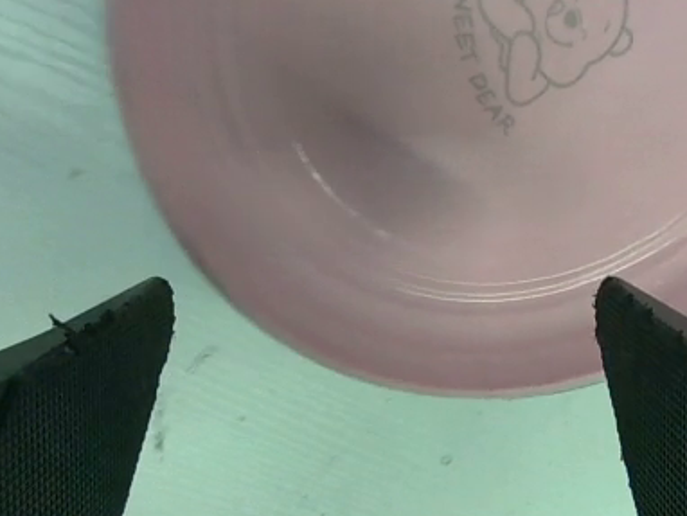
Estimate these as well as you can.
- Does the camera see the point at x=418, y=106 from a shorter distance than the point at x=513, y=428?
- Yes.
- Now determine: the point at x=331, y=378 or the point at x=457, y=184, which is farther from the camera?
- The point at x=331, y=378.
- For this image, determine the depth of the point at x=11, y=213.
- About 195mm.
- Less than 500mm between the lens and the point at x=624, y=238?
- Yes.
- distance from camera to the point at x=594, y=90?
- About 188mm.
